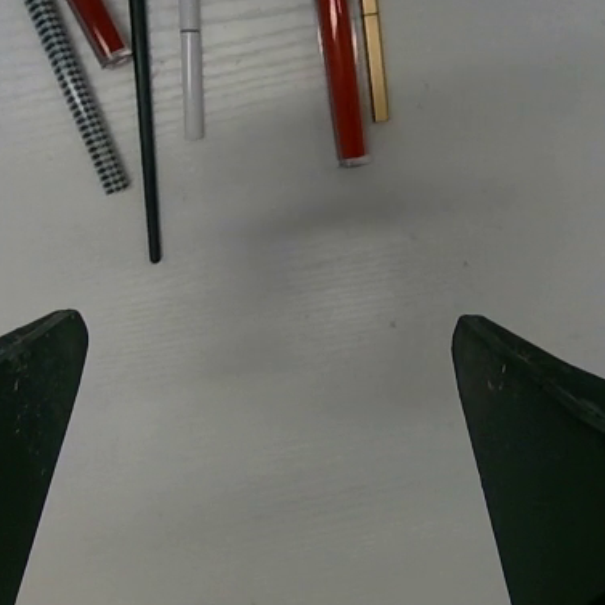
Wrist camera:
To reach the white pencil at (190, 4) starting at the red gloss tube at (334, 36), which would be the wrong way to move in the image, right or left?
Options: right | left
right
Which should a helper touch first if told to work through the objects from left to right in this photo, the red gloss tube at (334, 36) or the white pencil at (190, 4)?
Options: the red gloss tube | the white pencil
the white pencil
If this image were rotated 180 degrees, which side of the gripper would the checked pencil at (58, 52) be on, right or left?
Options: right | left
right
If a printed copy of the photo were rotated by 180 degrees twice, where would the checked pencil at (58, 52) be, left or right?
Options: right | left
left
